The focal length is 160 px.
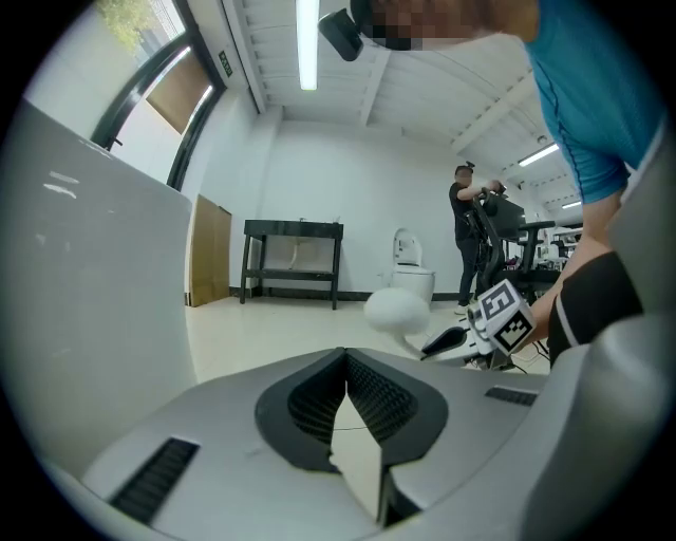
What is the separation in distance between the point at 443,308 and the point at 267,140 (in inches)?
128.15

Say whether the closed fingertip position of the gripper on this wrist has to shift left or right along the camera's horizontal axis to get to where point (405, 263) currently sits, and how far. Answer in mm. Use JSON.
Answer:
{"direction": "right", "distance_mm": 812}

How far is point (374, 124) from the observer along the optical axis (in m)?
2.132

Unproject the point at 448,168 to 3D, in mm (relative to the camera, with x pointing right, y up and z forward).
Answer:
(1914, 1769, 2275)

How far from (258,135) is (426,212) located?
273.7 cm

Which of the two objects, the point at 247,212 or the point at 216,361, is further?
the point at 247,212

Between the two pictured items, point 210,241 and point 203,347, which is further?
point 210,241

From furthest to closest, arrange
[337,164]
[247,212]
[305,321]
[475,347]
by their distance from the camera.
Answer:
[337,164] → [247,212] → [305,321] → [475,347]

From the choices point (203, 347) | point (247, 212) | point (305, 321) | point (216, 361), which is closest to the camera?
point (216, 361)

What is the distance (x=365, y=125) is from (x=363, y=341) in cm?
302.6

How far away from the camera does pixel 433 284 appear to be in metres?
1.540

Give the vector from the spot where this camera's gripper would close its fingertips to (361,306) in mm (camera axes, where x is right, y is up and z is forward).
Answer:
(223, -404, 1671)

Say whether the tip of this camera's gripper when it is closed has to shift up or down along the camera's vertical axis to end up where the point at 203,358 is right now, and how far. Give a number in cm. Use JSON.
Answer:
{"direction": "down", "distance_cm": 34.7}

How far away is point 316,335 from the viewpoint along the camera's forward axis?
954 mm

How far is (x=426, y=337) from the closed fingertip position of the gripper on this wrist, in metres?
1.085

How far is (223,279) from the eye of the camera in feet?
5.240

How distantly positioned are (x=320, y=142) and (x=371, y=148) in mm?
779

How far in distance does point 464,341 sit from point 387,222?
2.094m

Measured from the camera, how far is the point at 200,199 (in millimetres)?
1129

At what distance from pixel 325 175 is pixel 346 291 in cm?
161.4

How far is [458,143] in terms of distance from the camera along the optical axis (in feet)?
6.902

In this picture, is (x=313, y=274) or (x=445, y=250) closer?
(x=313, y=274)

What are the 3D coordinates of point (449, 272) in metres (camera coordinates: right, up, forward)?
(1.698, -0.081, 2.235)

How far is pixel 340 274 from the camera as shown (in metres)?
2.070

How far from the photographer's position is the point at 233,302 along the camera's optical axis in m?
1.473

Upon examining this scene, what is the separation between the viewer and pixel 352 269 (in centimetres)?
208.4

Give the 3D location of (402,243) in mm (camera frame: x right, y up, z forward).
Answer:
(830, 318, 2064)
